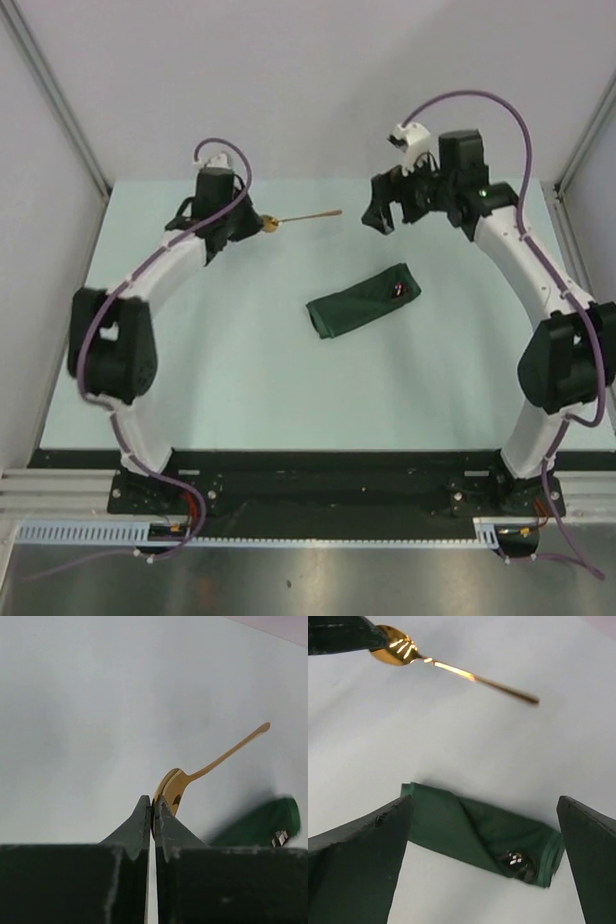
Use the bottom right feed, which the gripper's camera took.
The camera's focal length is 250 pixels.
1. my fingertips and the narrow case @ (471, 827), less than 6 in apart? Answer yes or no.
No
